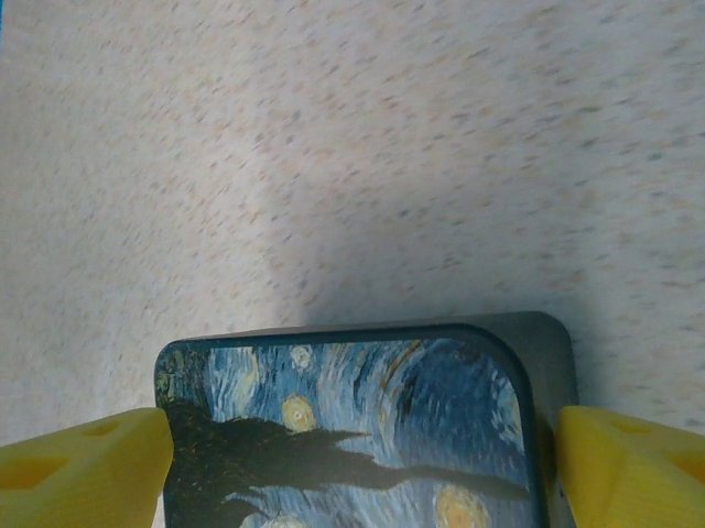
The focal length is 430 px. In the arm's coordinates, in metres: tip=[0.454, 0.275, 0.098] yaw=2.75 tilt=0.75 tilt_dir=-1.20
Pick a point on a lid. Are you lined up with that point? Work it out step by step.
Lid: at (353, 429)
Where the gripper would land if lowered vertically: (386, 415)
Gap right in the picture: about -0.010 m
Gap up in the picture: about -0.005 m
Picture right, in the arm's axes = (cos(yaw), sin(yaw)) = (cos(2.75), sin(2.75)) = (-0.924, 0.382)
Picture up, in the arm's axes = (-sin(yaw), cos(yaw)) = (-0.382, -0.924)
Move = gap right * picture right + gap up * picture up = -0.010 * (-0.924, 0.382) + (-0.005) * (-0.382, -0.924) = (0.011, 0.001) m
Goal = tip + move = (0.454, 0.275) + (0.011, 0.001) = (0.465, 0.276) m
Length of the move = sqrt(0.011^2 + 0.001^2) = 0.011 m
Lined up (within 0.02 m)? 0.011 < 0.02, so yes
